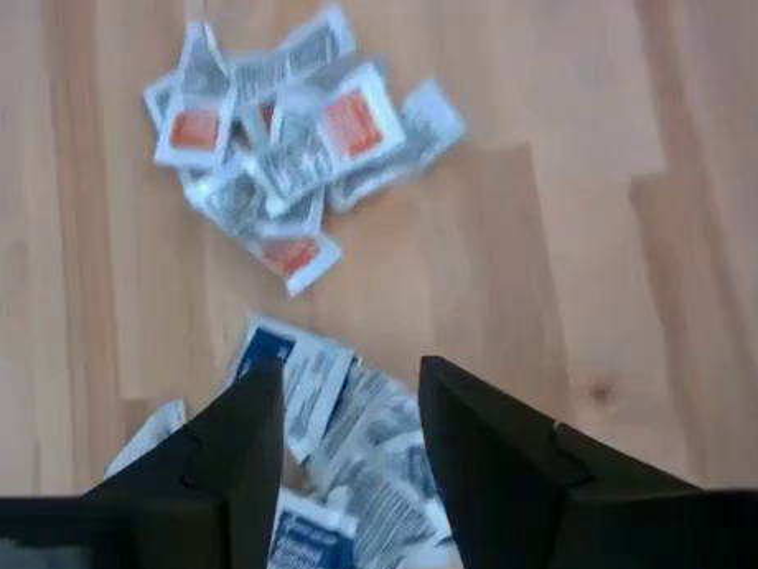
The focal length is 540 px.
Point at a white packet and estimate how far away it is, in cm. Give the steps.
Pixel: (200, 117)
Edge pixels: (185, 168), (217, 50)
Size in the image = sqrt((217 - 185)**2 + (168 - 50)**2) = 122 px
True size ~ 5.2 cm
Distance = focal length * true size / size in the image = 540 * 5.2 / 122 = 23.0 cm
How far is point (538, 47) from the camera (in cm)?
19.8
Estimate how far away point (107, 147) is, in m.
0.242
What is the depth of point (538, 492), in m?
0.064
